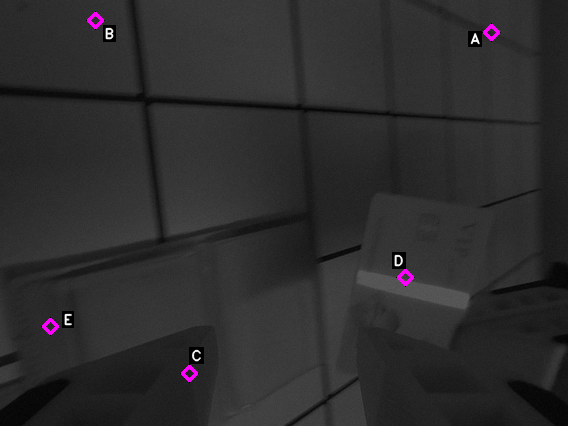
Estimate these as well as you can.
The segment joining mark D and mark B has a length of 7 inches.
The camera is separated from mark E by 5 inches.
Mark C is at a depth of 3 inches.
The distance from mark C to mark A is 20 inches.
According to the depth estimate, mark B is 6 inches from the camera.
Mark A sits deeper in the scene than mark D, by 10 inches.
